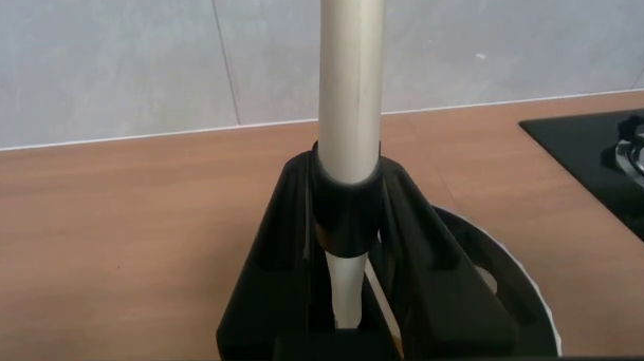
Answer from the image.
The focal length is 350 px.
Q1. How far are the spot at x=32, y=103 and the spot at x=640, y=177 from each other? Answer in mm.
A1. Best guess: 965mm.

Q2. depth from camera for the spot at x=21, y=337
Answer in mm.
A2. Maybe 325mm.

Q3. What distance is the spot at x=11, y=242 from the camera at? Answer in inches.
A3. 16.2in, roughly.

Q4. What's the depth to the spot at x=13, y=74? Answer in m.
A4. Its depth is about 0.528m.

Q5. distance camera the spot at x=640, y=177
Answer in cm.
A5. Estimated at 48.6cm.

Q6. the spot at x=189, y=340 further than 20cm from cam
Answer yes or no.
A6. Yes.

